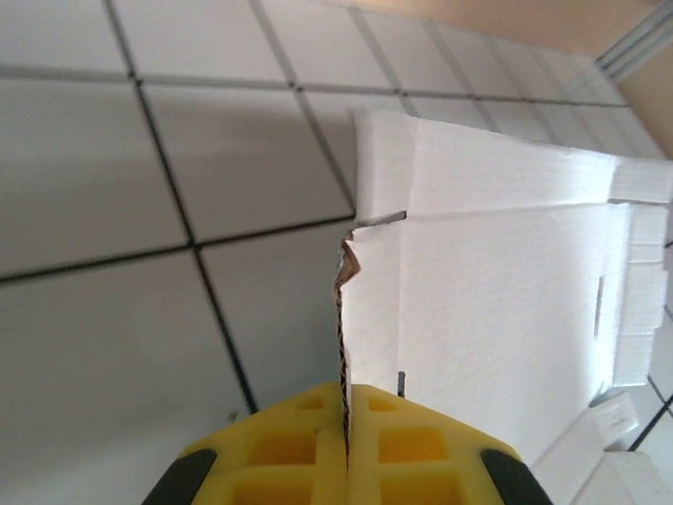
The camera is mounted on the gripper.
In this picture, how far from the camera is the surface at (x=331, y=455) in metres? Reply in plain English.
From where the picture was taken, the surface at (x=331, y=455) is about 0.063 metres away.
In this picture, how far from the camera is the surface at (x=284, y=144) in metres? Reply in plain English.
From where the picture was taken, the surface at (x=284, y=144) is about 0.246 metres away.
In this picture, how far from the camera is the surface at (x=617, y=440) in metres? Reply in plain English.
From where the picture was taken, the surface at (x=617, y=440) is about 0.268 metres away.
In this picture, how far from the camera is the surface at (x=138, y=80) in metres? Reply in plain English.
From where the picture was taken, the surface at (x=138, y=80) is about 0.217 metres away.
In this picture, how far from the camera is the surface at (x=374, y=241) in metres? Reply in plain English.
From where the picture was taken, the surface at (x=374, y=241) is about 0.098 metres away.
